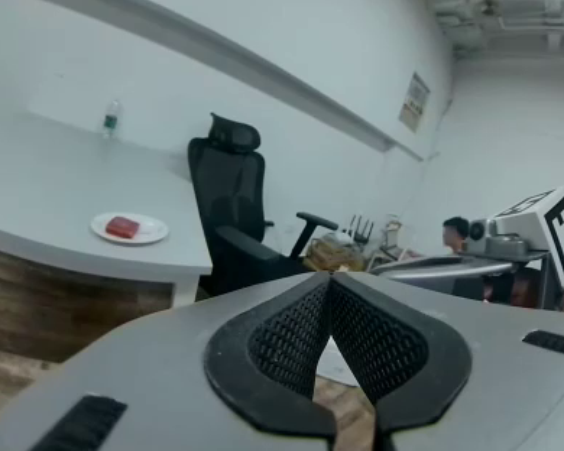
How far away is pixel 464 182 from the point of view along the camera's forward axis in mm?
1856

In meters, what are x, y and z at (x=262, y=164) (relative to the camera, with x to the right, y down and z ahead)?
(-0.126, -0.367, 1.303)

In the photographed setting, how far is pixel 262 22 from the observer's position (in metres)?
0.903

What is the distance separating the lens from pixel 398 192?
2.286 meters

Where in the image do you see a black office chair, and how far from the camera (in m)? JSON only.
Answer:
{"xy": [227, 211], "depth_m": 1.119}

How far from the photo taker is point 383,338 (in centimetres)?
7.7

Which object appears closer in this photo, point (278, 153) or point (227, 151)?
point (227, 151)

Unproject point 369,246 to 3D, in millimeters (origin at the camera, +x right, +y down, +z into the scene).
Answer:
(870, 239, 2136)

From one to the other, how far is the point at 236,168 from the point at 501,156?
2559mm

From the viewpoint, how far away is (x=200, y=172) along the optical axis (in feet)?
3.267

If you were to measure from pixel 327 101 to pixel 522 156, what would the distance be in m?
2.110

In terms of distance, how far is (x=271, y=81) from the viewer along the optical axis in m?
1.247

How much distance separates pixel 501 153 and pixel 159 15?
10.236ft

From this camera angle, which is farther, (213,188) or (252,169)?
(252,169)

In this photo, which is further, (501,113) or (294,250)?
(501,113)

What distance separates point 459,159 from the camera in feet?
6.233

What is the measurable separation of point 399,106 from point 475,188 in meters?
1.241

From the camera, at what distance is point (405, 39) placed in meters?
1.301
